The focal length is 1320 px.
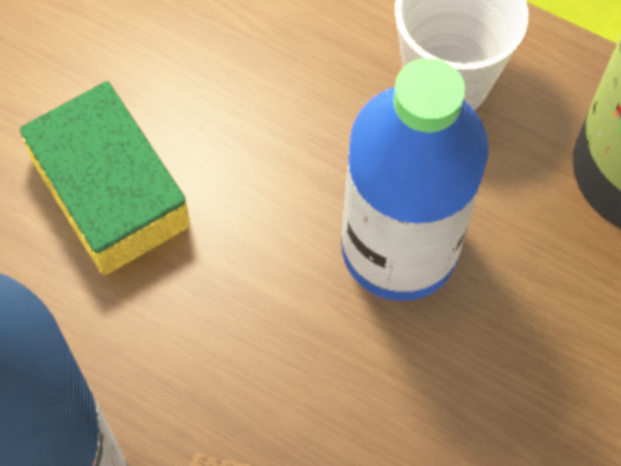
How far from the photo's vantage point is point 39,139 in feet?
2.353

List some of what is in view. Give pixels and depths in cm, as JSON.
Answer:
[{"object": "sponge", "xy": [107, 178], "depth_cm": 70.9}, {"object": "cup", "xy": [461, 19], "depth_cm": 76.1}]

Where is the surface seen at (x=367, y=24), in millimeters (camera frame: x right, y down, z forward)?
(34, -126, 793)

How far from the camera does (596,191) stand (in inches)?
28.77

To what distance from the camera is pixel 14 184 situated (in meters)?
0.749

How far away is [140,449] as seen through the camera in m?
0.691

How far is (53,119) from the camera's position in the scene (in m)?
0.722

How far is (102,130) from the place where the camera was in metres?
0.720

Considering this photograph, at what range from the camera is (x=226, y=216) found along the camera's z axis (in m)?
0.743

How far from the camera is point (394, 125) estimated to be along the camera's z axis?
0.590m
